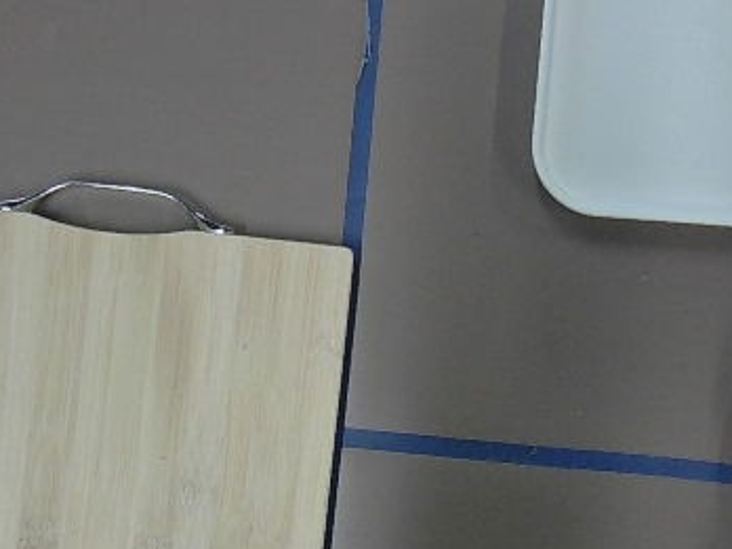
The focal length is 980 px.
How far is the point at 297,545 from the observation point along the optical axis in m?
0.469

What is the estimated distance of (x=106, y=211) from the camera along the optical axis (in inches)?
19.09

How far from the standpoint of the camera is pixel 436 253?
1.590ft

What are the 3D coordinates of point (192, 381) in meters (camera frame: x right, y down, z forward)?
(-0.084, 0.052, 0.471)

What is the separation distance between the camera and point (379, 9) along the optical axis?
49.0 centimetres

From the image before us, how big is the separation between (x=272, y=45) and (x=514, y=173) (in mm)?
134

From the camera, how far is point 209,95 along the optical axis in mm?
489

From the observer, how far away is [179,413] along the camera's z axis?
1.543 ft

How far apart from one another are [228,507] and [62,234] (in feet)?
0.510

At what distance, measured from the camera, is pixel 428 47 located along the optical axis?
489 mm

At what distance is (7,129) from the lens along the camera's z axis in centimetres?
48.9

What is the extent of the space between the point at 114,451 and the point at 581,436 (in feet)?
0.755

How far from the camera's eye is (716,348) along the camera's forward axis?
484 millimetres

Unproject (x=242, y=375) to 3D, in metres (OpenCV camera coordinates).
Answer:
(-0.060, 0.049, 0.472)

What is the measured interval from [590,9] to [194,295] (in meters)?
0.236

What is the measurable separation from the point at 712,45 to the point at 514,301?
156 mm

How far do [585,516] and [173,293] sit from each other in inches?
9.12

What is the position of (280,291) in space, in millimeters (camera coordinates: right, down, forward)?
(-41, 8, 475)
